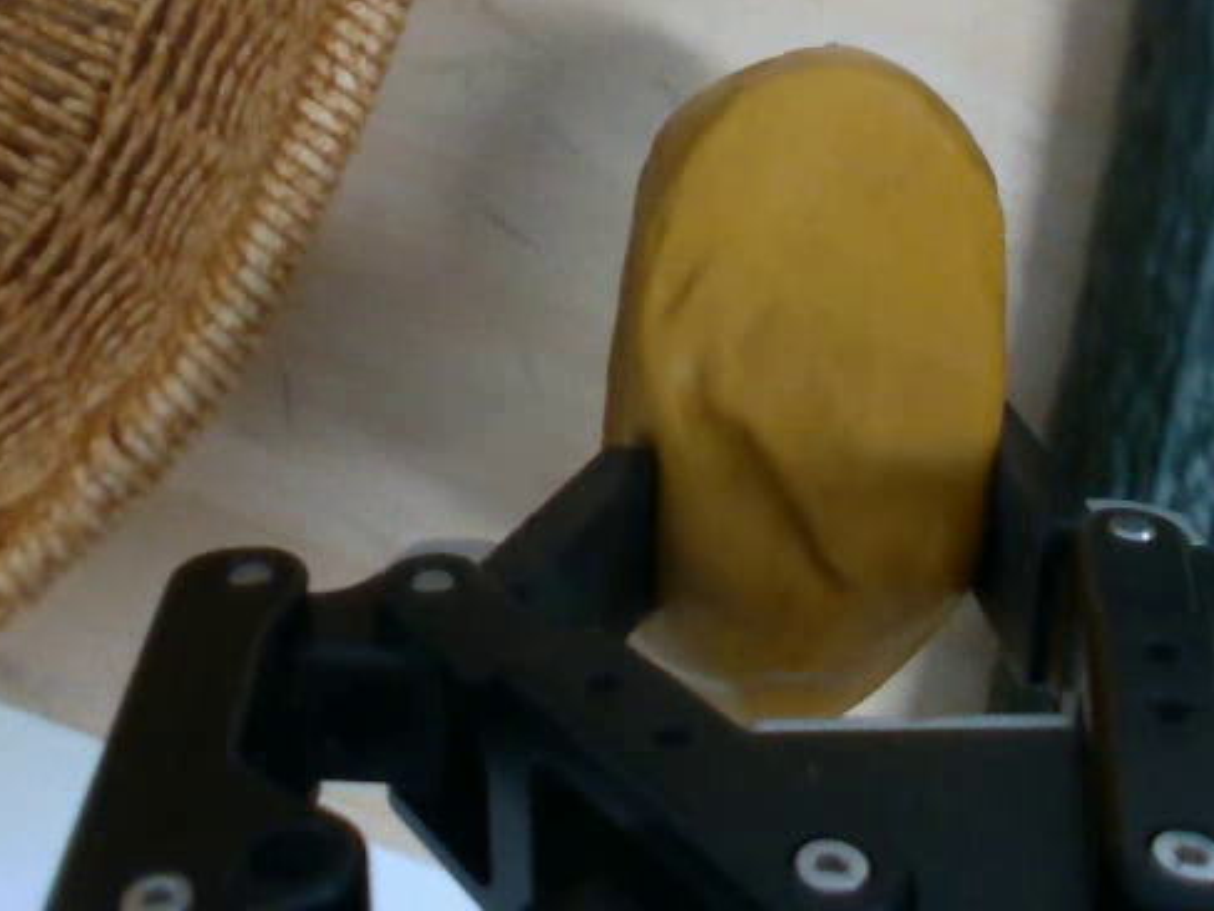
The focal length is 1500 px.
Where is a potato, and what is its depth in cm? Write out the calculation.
Position in the image: (819, 389)
Edges: (608, 384), (1003, 384)
Span in pixels = 1003 - 608 = 395 px
Real span ≈ 4.7 cm
Distance = focal length * real span / span in pixels = 1500 * 4.7 / 395 = 17.8 cm
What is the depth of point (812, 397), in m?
0.17
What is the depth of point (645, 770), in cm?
10.4
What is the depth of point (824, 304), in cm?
17.4
